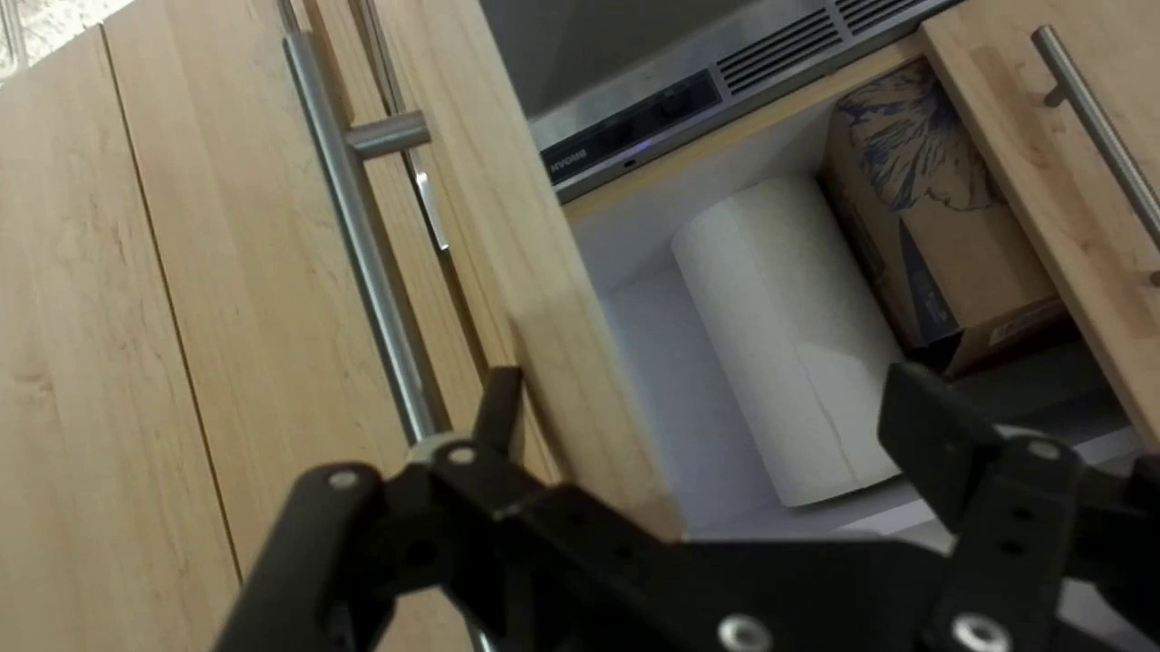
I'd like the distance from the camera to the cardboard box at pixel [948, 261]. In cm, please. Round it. 45 cm
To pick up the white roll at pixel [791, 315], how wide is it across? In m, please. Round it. 0.15 m
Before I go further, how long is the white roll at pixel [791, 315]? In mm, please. 277 mm
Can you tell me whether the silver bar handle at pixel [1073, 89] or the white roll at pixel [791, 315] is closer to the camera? The silver bar handle
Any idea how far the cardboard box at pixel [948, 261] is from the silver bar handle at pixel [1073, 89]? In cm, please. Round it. 12 cm
